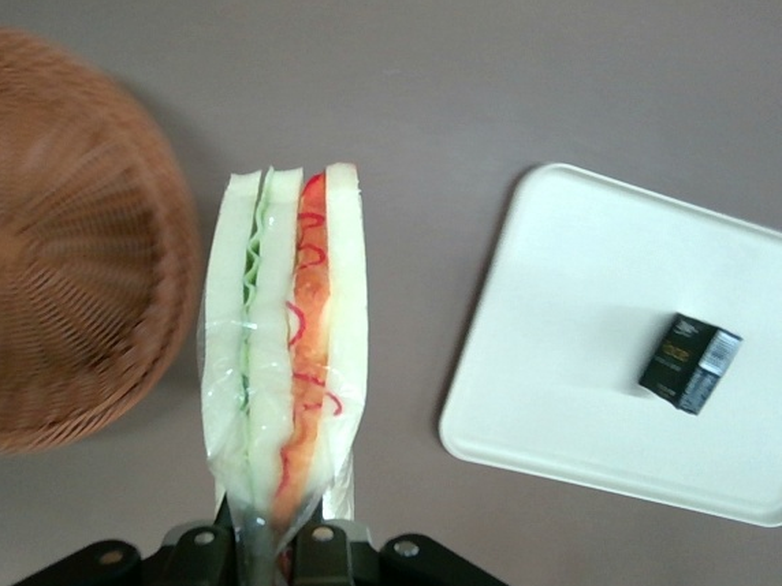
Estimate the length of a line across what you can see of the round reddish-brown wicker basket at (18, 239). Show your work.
Real size ≈ 27.3 cm
Opposite edges: (54, 48), (54, 445)
Size in the image = 445 - 48 = 397 px
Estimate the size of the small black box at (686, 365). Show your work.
Real size ≈ 7.0 cm
Opposite edges: (666, 400), (711, 325)
Size in the image = √((711 - 666)² + (400 - 325)²) = 87 px
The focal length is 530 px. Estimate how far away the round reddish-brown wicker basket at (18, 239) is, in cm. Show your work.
Distance from the camera = focal length × real size / size in the image = 530 × 27.3 / 397 = 36.4 cm
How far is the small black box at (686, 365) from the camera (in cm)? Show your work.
Distance from the camera = focal length × real size / size in the image = 530 × 7.0 / 87 = 42.6 cm
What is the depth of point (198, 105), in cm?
39.9
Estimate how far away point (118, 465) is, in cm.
45.0
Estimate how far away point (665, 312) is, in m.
0.464
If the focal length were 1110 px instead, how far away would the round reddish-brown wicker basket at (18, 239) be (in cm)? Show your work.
Distance from the camera = focal length × real size / size in the image = 1110 × 27.3 / 397 = 76.3 cm
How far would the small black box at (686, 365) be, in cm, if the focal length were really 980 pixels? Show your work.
Distance from the camera = focal length × real size / size in the image = 980 × 7.0 / 87 = 78.9 cm
